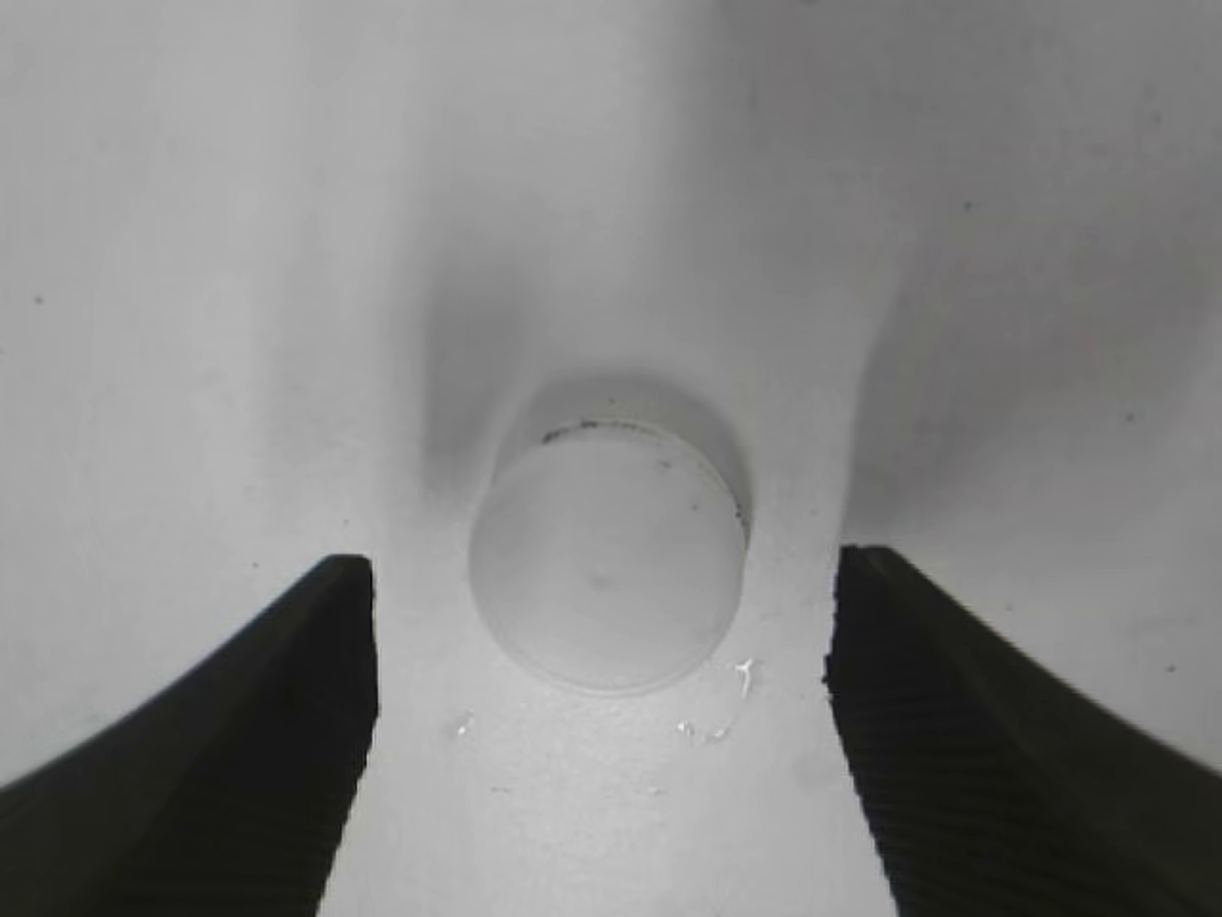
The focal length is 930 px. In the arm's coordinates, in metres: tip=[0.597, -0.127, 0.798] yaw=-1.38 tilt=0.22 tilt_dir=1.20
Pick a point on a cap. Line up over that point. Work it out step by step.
Cap: pixel (608, 558)
Going straight down, the gripper lands at: (632, 543)
Error right in the image ~ -0.004 m
Error up in the image ~ -0.002 m
Image right, in the arm's axes = (cos(yaw), sin(yaw)) = (cos(-1.38), sin(-1.38)) = (0.190, -0.982)
Image up, in the arm's axes = (-sin(yaw), cos(yaw)) = (0.982, 0.190)
Move = error right * image right + error up * image up = -0.004 * (0.190, -0.982) + (-0.002) * (0.982, 0.190) = (-0.003, 0.004) m
Goal = tip + move = (0.597, -0.127) + (-0.003, 0.004) = (0.594, -0.123) m
Length of the move = sqrt((-0.003)**2 + 0.004**2) = 0.005 m
Lined up to begin with (within 0.02 m)? 0.005 < 0.02, so yes
